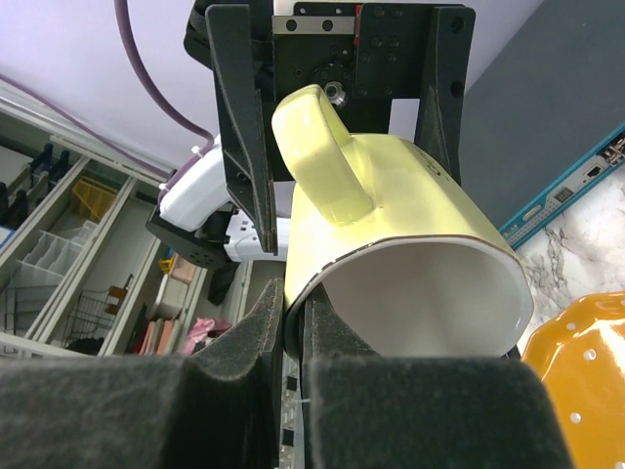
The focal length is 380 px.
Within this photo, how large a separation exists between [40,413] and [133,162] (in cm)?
80.7

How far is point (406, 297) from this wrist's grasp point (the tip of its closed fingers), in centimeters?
4.8

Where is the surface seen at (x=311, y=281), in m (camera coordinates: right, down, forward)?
(-0.001, 0.013, 0.113)

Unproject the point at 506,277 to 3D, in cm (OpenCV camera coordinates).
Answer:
(6.2, 1.3, 12.5)

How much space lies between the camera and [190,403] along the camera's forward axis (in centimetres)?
4.3

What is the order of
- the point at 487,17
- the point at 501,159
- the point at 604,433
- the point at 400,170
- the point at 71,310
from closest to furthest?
the point at 400,170
the point at 604,433
the point at 501,159
the point at 487,17
the point at 71,310

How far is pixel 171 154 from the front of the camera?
2.449ft

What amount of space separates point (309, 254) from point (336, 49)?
149 millimetres

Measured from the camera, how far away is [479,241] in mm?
108

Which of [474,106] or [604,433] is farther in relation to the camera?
[474,106]

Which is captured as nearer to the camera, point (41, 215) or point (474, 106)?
point (474, 106)

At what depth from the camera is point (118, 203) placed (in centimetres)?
249.8

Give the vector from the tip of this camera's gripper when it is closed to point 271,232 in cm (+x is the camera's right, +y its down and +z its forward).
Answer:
(-1.4, -2.2, 2.8)

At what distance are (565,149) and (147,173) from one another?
70.5cm

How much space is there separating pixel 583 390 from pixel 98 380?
0.369 meters

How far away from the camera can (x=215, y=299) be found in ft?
8.622

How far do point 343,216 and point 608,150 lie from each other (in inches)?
15.83

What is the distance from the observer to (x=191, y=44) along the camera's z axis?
0.881 feet

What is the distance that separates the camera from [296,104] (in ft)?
0.344

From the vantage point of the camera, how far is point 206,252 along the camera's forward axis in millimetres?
515

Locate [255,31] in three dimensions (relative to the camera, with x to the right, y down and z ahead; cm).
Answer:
(-3.2, -10.9, 20.2)

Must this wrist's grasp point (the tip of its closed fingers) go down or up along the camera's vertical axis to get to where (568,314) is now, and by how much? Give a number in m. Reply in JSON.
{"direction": "down", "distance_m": 0.045}

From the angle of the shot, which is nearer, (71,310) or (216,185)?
(216,185)

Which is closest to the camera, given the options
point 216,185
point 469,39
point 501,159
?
point 469,39

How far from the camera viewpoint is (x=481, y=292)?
14.3cm

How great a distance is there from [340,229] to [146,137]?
711mm

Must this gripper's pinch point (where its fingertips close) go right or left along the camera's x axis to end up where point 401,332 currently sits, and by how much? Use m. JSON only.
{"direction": "right", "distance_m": 0.042}
